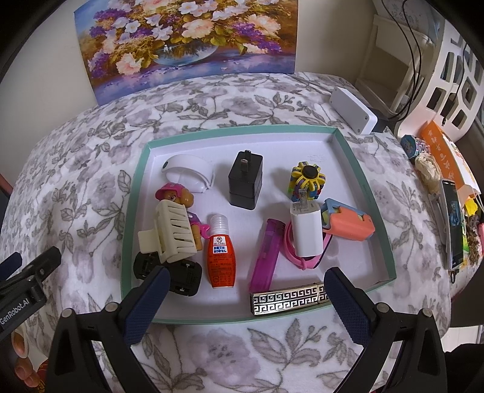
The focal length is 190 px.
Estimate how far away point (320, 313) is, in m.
0.166
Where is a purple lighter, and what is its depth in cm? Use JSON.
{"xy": [266, 256], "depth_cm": 18.3}
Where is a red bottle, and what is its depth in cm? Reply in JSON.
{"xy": [220, 256], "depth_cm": 17.3}
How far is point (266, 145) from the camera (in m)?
0.259
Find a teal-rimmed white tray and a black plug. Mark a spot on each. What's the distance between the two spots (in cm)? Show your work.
Teal-rimmed white tray: pixel (379, 217), depth ≈ 18.2 cm
Black plug: pixel (244, 181), depth ≈ 17.4 cm
Gap in the image plane ≈ 16.6 cm
Depth gap = 18.2 - 17.4 = 0.8 cm
Straight-line distance = sqrt(gap in the image plane^2 + depth gap^2) = sqrt(16.6^2 + 0.8^2) = 16.6 cm
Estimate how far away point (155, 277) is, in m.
0.087
